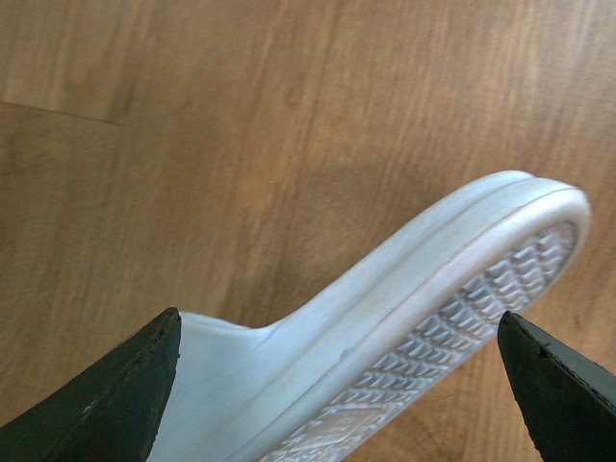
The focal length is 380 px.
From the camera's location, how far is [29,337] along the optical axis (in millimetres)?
208

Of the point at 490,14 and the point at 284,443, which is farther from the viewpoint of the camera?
the point at 490,14

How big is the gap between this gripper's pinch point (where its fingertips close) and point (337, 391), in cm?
2.6

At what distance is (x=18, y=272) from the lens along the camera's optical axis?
212mm

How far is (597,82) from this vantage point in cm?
18.5

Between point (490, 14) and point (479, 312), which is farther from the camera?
point (490, 14)

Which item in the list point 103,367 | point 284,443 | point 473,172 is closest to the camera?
point 103,367

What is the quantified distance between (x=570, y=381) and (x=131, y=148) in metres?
0.215

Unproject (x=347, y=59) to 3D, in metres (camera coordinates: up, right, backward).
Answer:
(0.092, 0.021, -0.200)

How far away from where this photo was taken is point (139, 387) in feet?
0.255

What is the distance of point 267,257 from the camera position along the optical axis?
7.68 inches

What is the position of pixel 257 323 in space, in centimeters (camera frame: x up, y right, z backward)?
(-4.4, -2.5, -19.3)

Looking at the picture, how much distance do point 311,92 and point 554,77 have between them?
121 mm

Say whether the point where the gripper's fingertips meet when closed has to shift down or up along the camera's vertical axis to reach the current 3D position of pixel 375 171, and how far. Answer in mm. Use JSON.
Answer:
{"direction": "up", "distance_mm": 55}

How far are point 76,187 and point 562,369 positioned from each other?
0.761 ft

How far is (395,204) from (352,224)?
0.076 ft

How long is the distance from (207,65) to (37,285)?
0.153 metres

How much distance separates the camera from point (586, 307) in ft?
0.582

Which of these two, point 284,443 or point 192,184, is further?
point 192,184

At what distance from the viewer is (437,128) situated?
0.628ft

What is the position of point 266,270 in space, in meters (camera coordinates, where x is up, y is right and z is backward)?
(-0.018, -0.021, -0.195)

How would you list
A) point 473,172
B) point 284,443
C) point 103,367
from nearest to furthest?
point 103,367
point 284,443
point 473,172

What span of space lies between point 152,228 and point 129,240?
14 millimetres

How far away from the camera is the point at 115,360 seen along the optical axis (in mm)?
76

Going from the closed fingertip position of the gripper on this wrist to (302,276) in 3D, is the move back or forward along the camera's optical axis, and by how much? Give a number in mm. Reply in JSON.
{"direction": "forward", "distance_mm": 92}

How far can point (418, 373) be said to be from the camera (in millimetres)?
144

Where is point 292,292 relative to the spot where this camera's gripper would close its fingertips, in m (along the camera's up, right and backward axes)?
(-0.006, -0.016, -0.092)
